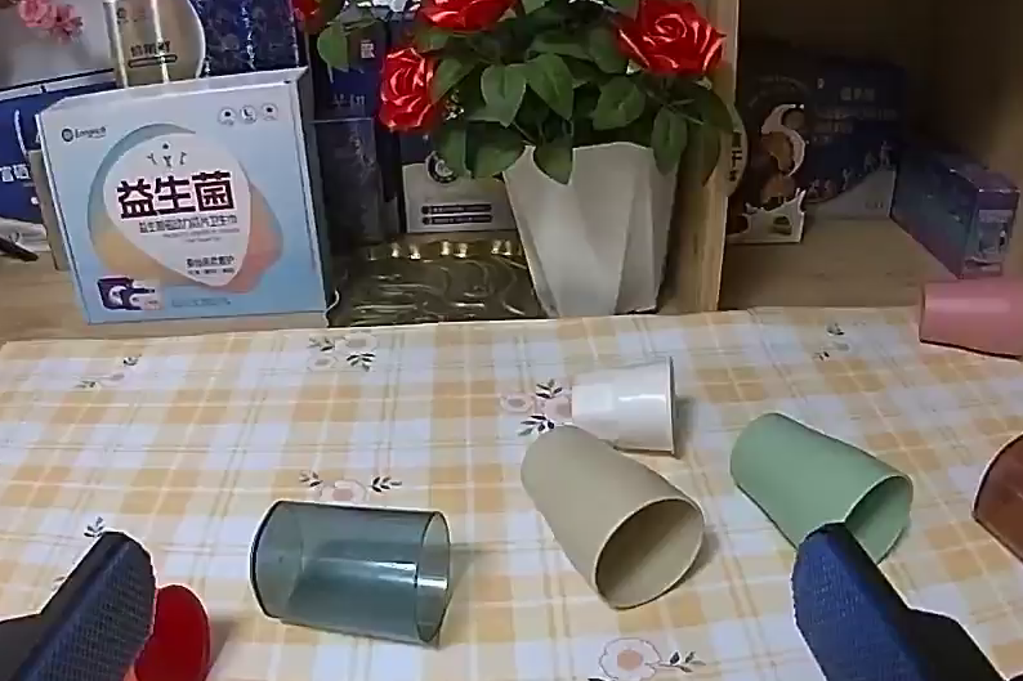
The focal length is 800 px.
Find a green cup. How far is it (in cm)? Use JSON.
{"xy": [807, 482], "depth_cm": 41.2}
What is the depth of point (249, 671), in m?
0.378
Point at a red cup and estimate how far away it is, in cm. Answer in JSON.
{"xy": [986, 313], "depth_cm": 59.1}
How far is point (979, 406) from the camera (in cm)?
54.8
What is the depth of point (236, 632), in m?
0.402
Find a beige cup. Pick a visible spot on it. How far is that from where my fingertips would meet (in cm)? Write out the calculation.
Where the fingertips would meet: pixel (468, 513), depth ≈ 13.1 cm
Beige cup: pixel (613, 516), depth ≈ 38.6 cm
Forward = object depth - fingertip depth = 38.6 - 13.1 = 25.5 cm
Right of the fingertips ≈ 7.3 cm
Down from the fingertips ≈ 7.1 cm
Distance = √(forward² + right² + down²) = √(25.5² + 7.3² + 7.1²) = 27.5 cm
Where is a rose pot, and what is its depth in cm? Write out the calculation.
Pixel: (592, 232)
Edge pixels: (522, 236), (669, 223)
Size in the image = √((669 - 522)² + (236 - 223)²) = 148 px
True size ≈ 13.2 cm
Distance from the camera = focal length × true size / size in the image = 800 × 13.2 / 148 = 71.4 cm
